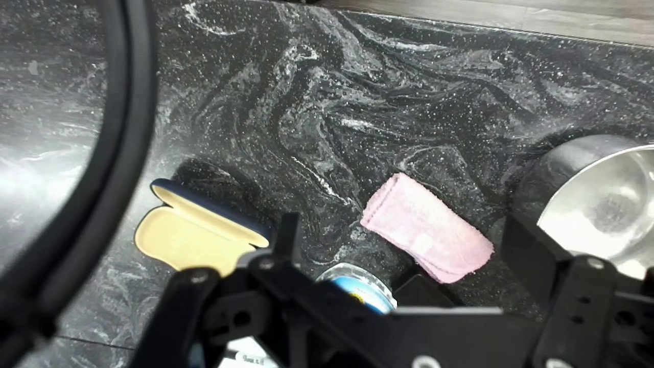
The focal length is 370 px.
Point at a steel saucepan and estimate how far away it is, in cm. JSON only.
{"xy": [608, 200], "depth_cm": 42.3}
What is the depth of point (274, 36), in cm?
40.2
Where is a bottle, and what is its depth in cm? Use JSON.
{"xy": [381, 286], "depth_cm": 47.5}
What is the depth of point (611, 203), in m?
0.423
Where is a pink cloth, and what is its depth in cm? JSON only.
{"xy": [427, 230], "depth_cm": 43.7}
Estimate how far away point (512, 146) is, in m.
0.418
